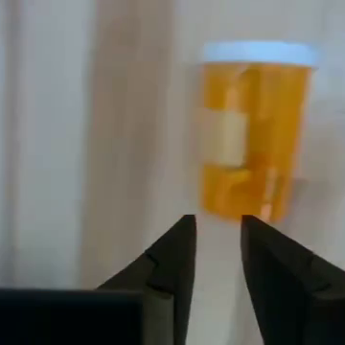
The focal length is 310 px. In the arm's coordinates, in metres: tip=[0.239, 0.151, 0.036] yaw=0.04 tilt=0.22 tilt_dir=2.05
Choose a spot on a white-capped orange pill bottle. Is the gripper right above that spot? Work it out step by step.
White-capped orange pill bottle: at (251, 144)
Spot straight below the gripper: (219, 207)
Gap right in the picture ≈ 0.013 m
Gap up in the picture ≈ 0.027 m
Picture right, in the arm's axes = (cos(yaw), sin(yaw)) = (cos(0.04), sin(0.04)) = (0.999, 0.040)
Picture up, in the arm's axes = (-sin(yaw), cos(yaw)) = (-0.040, 0.999)
Move = gap right × picture right + gap up × picture up = 0.013 × (0.999, 0.040) + 0.027 × (-0.040, 0.999) = (0.012, 0.027) m
Goal = tip + move = (0.239, 0.151) + (0.012, 0.027) = (0.251, 0.178) m
Length of the move = √(0.012² + 0.027²) = 0.030 m
Lined up (within 0.02 m)? 0.030 ≥ 0.02, so no
